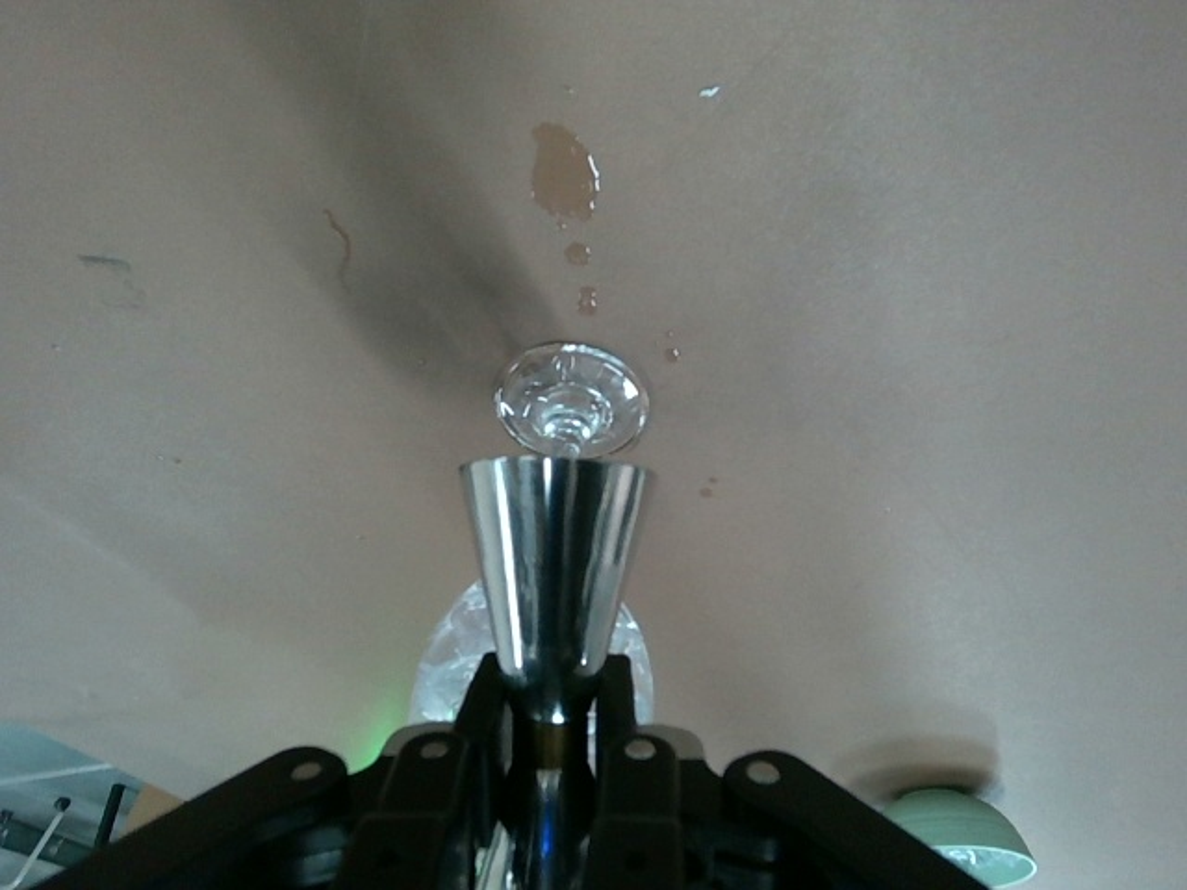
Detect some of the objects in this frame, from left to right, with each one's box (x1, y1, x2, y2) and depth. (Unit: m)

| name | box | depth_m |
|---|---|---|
| clear glass | [408, 580, 655, 723] | 0.244 |
| clear glass | [495, 343, 649, 460] | 0.322 |
| green bowl | [883, 790, 1037, 888] | 0.582 |

